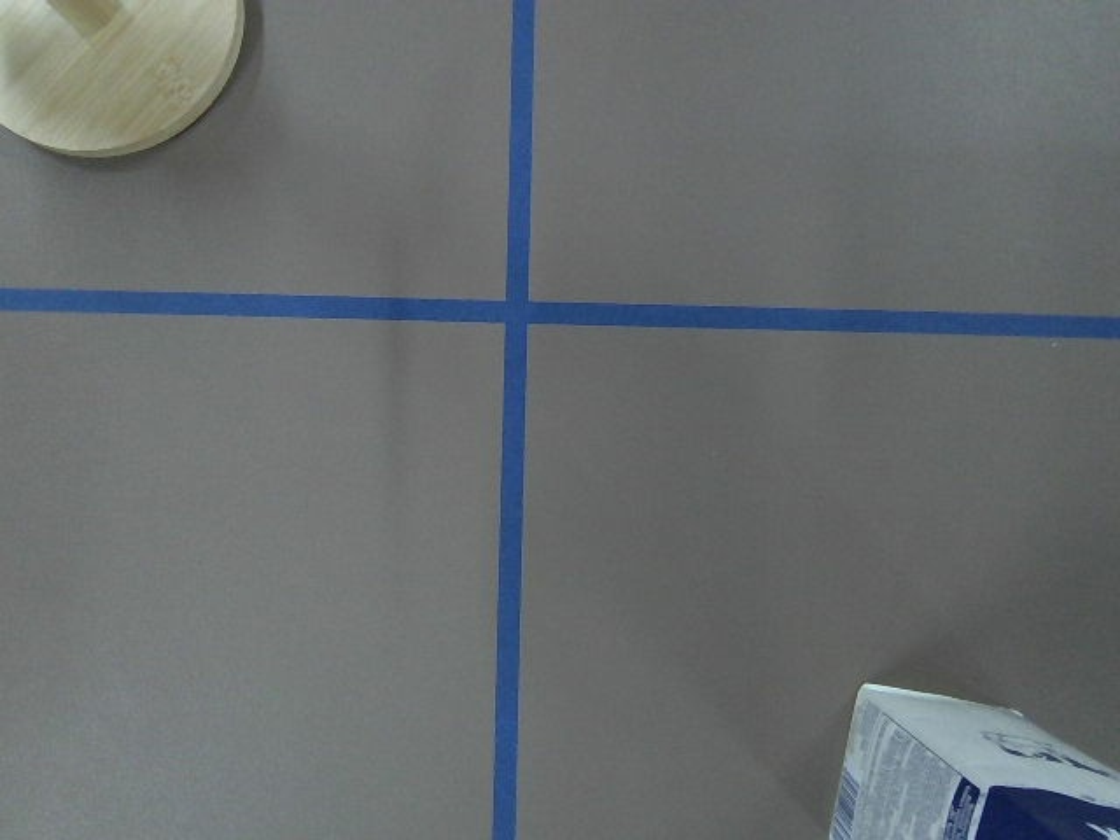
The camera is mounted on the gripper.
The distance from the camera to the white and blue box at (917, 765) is 12 inches.
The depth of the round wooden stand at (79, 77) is 14 inches.
